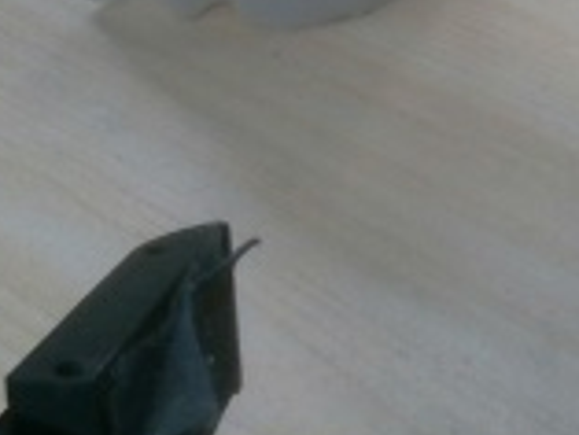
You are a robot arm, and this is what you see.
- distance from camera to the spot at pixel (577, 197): 14.8 centimeters
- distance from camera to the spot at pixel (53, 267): 16.3 centimeters
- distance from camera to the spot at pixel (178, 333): 8.0 centimeters
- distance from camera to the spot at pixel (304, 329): 14.4 centimeters
